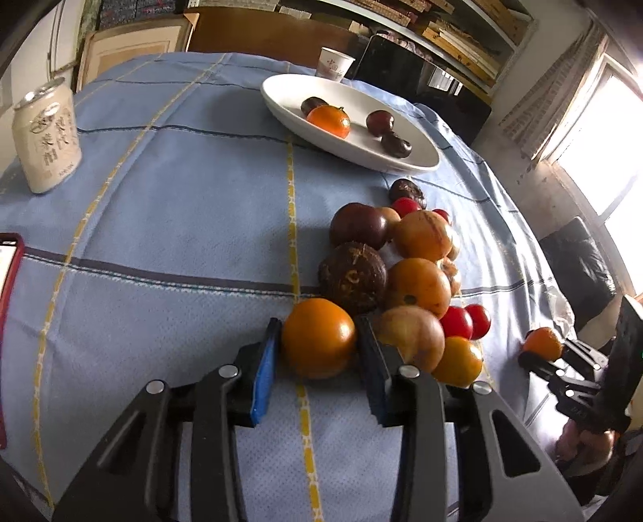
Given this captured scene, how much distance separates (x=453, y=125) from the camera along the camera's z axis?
48.29 inches

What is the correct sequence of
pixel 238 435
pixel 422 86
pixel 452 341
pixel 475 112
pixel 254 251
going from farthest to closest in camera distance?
pixel 475 112 → pixel 422 86 → pixel 254 251 → pixel 452 341 → pixel 238 435

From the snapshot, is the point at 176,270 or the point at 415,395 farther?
the point at 176,270

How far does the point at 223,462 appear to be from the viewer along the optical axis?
0.040 metres

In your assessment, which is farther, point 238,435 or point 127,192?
point 127,192

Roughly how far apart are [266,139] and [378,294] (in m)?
0.190

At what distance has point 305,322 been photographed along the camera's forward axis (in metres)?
0.105

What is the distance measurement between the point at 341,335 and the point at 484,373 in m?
0.151

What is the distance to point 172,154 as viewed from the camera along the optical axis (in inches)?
6.80

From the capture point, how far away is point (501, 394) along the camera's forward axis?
0.144 m

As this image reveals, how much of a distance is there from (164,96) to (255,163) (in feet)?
0.675

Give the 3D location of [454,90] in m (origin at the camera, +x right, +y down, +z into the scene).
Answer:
(0.816, -1.038, 1.032)

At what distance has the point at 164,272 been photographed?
0.402 feet

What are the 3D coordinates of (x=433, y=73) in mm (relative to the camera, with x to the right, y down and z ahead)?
(640, -1064, 950)

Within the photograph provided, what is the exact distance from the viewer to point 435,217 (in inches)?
6.14

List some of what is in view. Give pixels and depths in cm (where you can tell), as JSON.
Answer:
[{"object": "round table", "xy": [180, 209], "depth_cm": 14.9}, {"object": "paper cup", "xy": [336, 64], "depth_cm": 36.8}, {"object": "small orange fruit", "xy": [319, 337], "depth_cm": 10.0}, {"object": "long white dish", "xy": [418, 159], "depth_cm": 29.9}, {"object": "phone", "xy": [9, 281]}, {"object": "white can", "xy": [47, 135]}]

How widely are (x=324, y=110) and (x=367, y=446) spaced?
27.5 centimetres

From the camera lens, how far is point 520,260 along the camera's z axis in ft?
0.922
